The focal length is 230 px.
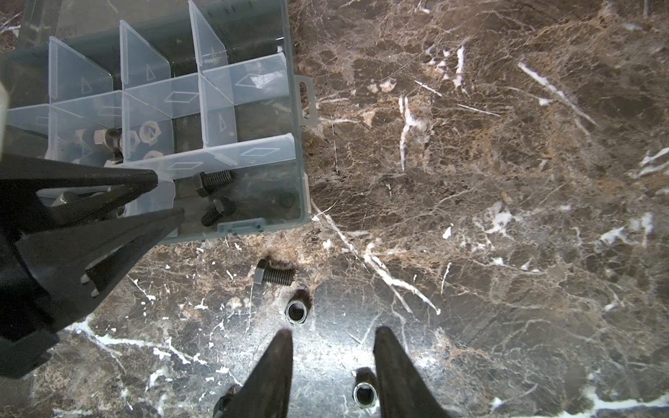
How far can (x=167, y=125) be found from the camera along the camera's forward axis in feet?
0.819

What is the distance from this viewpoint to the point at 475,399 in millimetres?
204

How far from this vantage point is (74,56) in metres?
0.233

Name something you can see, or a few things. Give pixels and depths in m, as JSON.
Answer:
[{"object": "dark nut", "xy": [364, 394], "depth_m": 0.207}, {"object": "loose black screw", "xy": [274, 276], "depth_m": 0.220}, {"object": "table", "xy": [507, 180], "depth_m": 0.217}]

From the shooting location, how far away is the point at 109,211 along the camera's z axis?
17.2cm

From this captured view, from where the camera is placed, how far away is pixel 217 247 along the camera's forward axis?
24.3cm

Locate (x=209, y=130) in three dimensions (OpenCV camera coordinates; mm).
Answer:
(-103, -60, 196)

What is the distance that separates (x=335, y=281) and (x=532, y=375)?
18.3 cm

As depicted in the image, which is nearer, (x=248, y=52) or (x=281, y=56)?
(x=281, y=56)

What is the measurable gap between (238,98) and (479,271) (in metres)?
0.280

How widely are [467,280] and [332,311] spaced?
12.6 centimetres

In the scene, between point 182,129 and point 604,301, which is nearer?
point 604,301

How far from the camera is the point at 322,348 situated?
0.730 ft

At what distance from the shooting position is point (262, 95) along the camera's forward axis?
0.240 meters

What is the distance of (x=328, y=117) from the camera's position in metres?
0.242

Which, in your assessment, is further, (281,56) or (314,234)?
(314,234)

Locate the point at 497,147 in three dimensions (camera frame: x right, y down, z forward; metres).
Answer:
(0.154, -0.053, 0.221)

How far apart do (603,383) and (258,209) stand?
0.332 m
